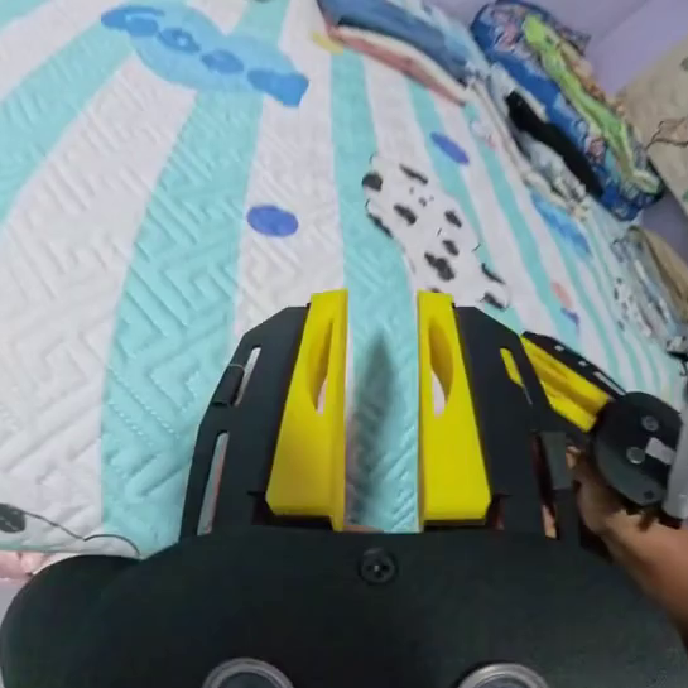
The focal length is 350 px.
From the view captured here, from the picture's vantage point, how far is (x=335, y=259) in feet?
0.922

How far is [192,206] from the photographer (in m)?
0.226

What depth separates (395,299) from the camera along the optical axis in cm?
29.8

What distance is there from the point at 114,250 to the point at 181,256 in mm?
43

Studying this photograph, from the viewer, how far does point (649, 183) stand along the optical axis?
3.163ft

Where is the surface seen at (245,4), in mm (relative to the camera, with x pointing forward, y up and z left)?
(382, 518, 177)

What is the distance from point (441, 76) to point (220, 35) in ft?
1.515

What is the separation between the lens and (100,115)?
206mm

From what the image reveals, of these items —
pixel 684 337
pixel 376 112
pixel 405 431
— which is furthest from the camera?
pixel 684 337

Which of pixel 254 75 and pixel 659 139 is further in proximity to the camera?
pixel 659 139

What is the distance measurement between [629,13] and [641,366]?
6.383 feet

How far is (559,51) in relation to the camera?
0.957m

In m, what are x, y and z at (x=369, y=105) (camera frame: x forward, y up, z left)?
(0.422, 0.331, -0.028)

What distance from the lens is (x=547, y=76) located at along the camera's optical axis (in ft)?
3.026

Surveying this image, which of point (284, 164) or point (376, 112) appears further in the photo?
point (376, 112)

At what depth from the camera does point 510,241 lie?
18.43 inches

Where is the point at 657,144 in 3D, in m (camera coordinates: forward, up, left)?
(0.933, 0.791, -1.292)

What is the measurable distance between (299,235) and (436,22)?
1.356 meters

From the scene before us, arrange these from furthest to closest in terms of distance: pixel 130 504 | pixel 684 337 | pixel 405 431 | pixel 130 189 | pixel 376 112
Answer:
pixel 684 337 > pixel 376 112 > pixel 405 431 > pixel 130 189 > pixel 130 504

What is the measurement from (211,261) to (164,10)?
39.5 centimetres

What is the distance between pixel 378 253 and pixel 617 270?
0.916 metres

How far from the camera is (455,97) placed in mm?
607
